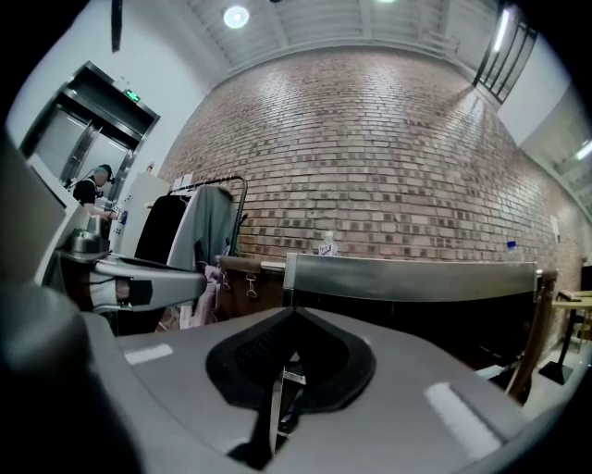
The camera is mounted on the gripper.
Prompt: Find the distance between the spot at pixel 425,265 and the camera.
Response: 8.2 inches

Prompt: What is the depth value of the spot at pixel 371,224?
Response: 27.8 inches

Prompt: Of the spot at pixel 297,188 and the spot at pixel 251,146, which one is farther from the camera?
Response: the spot at pixel 251,146

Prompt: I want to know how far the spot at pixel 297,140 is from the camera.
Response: 38.1 inches

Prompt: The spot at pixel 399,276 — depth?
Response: 8.8 inches

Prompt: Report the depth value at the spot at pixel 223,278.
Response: 15.0 inches

